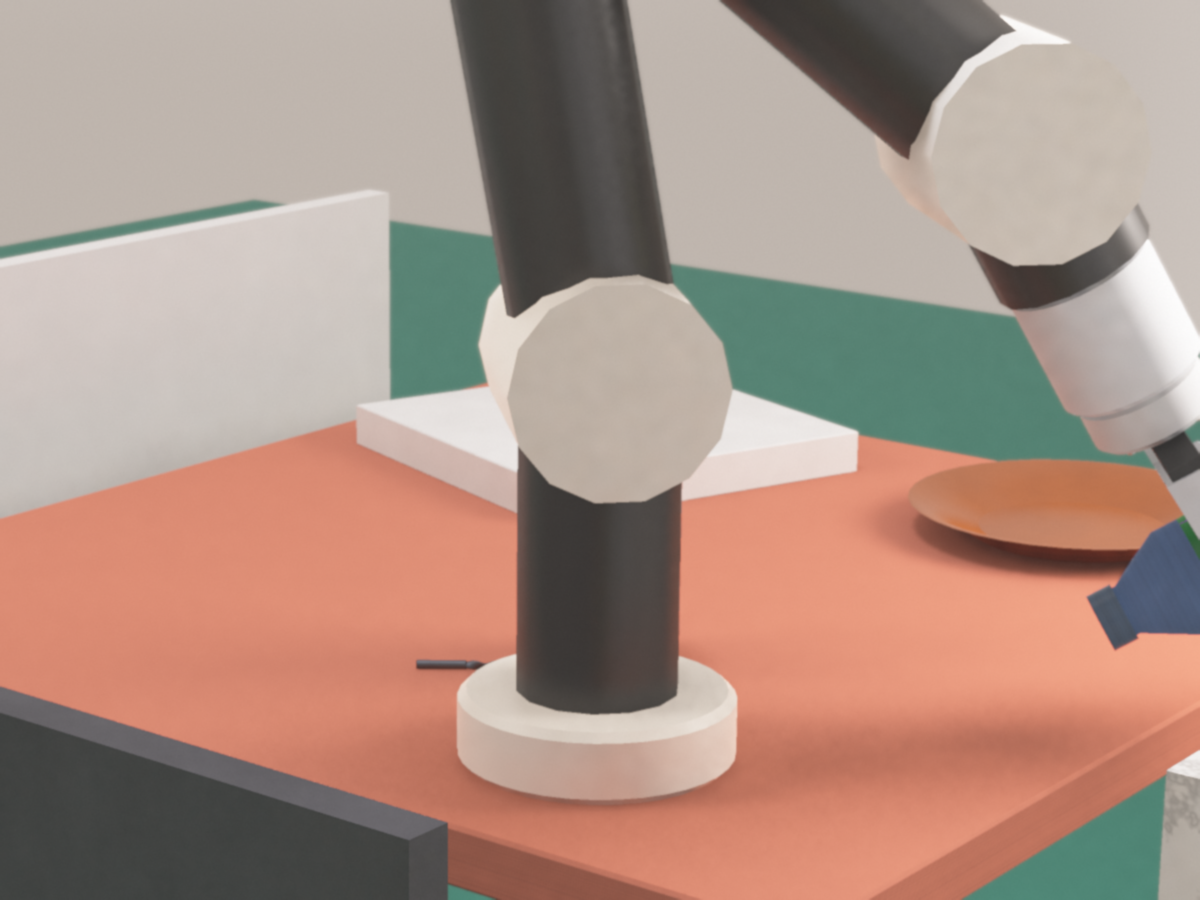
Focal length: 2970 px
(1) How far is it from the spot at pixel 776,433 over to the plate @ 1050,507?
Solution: around 0.19 m
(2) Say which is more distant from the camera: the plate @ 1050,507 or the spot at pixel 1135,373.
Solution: the plate @ 1050,507
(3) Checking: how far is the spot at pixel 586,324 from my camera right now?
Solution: around 1.30 m
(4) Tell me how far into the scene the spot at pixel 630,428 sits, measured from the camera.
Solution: around 1.32 m
